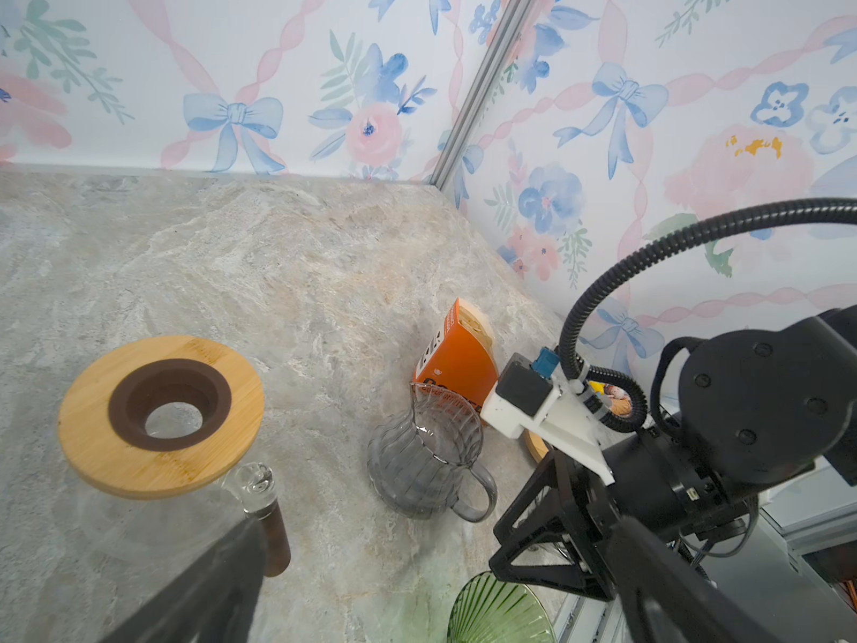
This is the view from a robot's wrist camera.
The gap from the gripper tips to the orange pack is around 34.7 centimetres.
